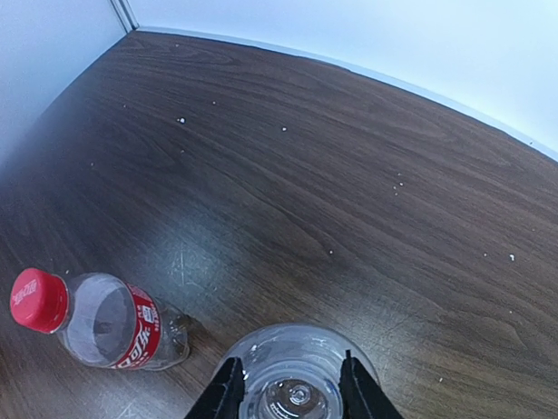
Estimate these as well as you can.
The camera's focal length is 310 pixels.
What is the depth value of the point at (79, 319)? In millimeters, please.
132 millimeters

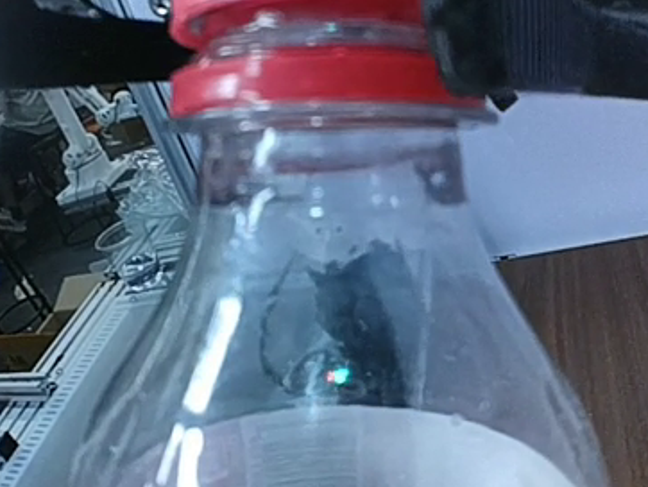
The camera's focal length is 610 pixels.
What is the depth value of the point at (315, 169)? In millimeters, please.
58 millimeters

